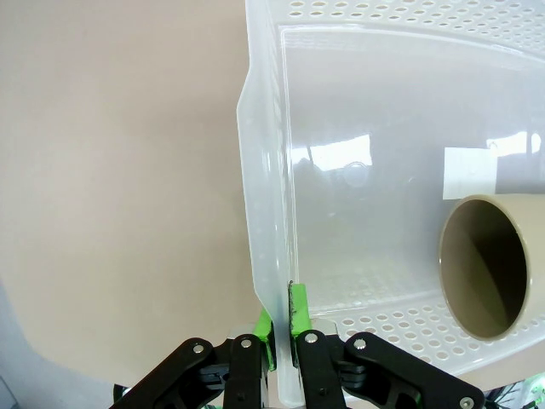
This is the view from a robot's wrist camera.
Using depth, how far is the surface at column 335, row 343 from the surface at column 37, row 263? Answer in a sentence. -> Going straight from the surface at column 335, row 343 to the surface at column 37, row 263 covers 13.9 inches.
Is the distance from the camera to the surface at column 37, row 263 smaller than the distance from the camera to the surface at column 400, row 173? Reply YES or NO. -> NO
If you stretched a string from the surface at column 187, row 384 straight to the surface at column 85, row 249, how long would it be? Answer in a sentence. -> Going straight from the surface at column 187, row 384 to the surface at column 85, row 249 covers 9.6 inches.
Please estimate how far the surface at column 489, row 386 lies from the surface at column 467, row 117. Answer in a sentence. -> The real-world distance between the surface at column 489, row 386 and the surface at column 467, row 117 is approximately 11.9 inches.
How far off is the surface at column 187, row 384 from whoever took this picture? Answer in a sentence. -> Relative to the camera, the surface at column 187, row 384 sits at a depth of 3.3 inches.
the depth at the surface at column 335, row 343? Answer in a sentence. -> The surface at column 335, row 343 lies at roughly 3.9 inches from the camera.
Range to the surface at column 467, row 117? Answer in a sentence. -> The estimated depth of the surface at column 467, row 117 from the camera is 7.3 inches.
